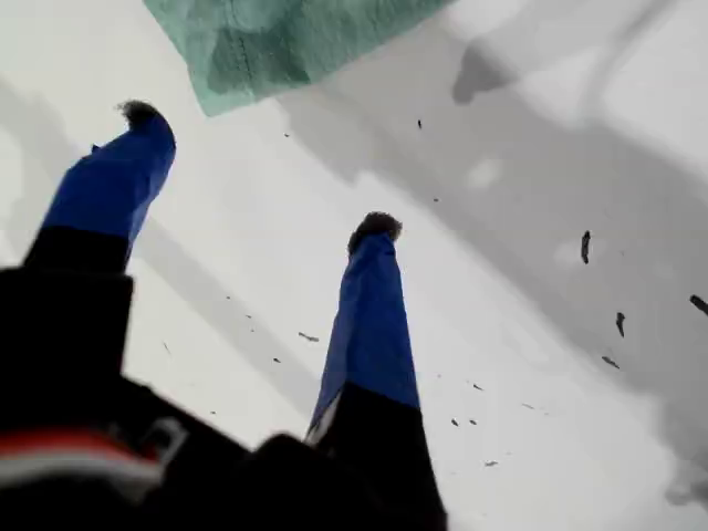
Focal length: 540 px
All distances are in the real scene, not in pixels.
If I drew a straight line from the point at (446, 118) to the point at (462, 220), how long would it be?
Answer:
Looks like 3.2 cm.
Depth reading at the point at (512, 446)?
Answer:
About 21.3 cm from the camera.
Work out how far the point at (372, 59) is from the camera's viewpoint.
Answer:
15.0 cm.
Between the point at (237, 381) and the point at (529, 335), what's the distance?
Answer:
~15.9 cm
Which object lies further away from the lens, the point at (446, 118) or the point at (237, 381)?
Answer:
The point at (237, 381) is further.
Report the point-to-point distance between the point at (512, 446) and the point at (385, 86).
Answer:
~14.5 cm
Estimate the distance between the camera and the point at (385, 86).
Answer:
The depth is 15.3 cm.
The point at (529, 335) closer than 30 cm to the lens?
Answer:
Yes
